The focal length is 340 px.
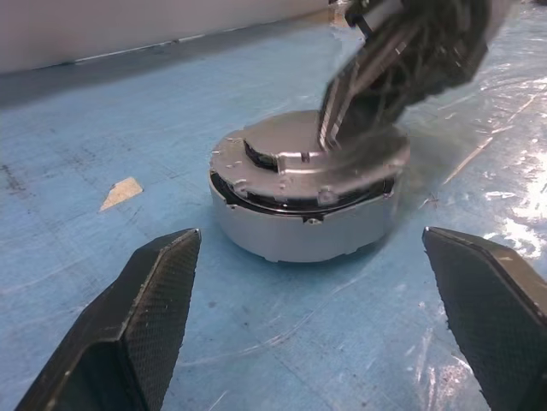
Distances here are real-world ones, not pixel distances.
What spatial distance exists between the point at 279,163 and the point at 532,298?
0.10 metres

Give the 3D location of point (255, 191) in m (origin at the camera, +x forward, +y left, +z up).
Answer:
(0.139, 0.008, 0.007)

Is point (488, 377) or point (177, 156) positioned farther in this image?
point (177, 156)

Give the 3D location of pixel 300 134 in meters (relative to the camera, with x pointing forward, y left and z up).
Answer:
(0.158, -0.012, 0.035)

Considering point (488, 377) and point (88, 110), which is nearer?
point (488, 377)

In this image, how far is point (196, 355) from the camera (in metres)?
0.12

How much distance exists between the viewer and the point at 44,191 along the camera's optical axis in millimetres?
225

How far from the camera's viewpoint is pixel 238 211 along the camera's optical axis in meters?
0.14

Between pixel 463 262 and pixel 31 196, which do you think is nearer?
pixel 463 262

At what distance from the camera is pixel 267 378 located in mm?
116

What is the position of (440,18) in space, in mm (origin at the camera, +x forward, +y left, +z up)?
(135, -67, 77)

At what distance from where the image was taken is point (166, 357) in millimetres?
76

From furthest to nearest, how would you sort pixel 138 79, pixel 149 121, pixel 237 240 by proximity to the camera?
1. pixel 138 79
2. pixel 149 121
3. pixel 237 240

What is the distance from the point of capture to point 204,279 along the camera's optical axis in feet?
0.50

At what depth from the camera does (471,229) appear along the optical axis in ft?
0.56

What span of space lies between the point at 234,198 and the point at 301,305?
5.3cm

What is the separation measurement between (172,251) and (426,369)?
0.311 ft

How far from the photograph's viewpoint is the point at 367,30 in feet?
0.48

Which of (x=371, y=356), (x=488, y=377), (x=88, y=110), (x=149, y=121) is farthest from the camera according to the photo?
(x=88, y=110)

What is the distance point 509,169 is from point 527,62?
0.28 metres

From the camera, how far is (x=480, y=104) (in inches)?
11.82

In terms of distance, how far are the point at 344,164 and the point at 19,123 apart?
1.176ft

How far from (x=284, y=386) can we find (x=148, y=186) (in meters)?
0.16
